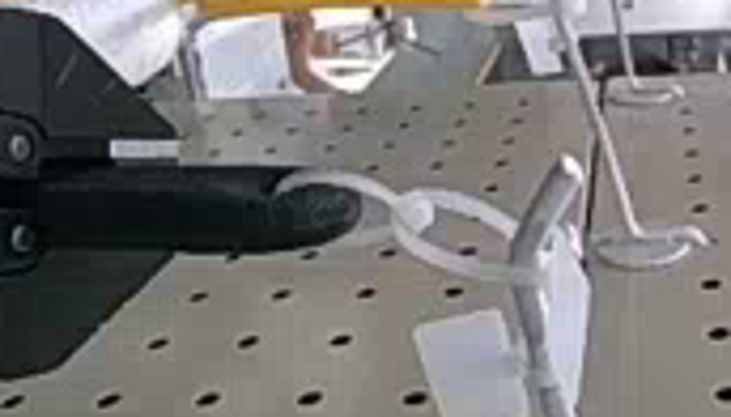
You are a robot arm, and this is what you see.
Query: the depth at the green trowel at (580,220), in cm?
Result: This image doesn't seem to have a green trowel in it.
Query: The spot at (648,389) closer than 50 centimeters to the lens? Return a boolean.
Result: true
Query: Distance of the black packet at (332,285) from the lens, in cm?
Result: I can't tell, because I don't see any black packet.
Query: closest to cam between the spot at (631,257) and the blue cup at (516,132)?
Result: This image doesn't seem to have a blue cup in it.
